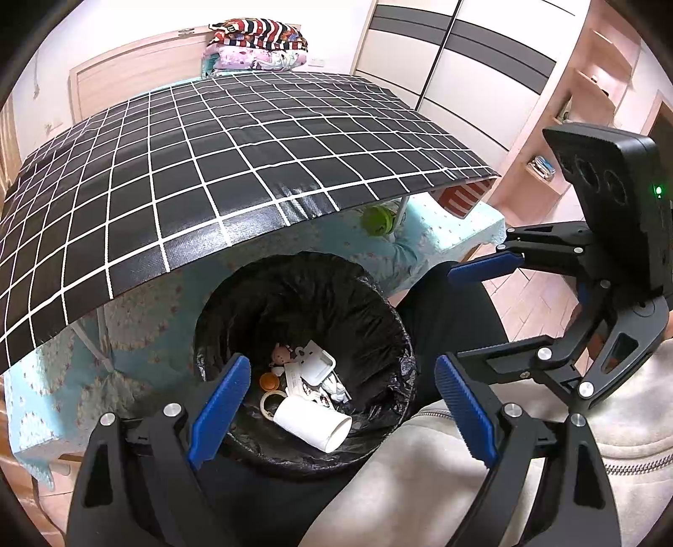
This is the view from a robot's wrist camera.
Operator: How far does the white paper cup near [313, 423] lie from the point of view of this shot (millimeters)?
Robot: 280
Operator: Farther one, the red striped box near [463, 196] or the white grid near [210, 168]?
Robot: red striped box
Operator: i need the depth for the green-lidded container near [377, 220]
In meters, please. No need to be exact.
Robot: 0.57
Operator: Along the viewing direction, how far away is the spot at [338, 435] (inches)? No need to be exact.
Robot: 11
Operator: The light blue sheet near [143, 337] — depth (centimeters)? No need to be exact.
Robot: 34
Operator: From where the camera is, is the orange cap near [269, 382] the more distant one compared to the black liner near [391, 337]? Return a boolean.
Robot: true
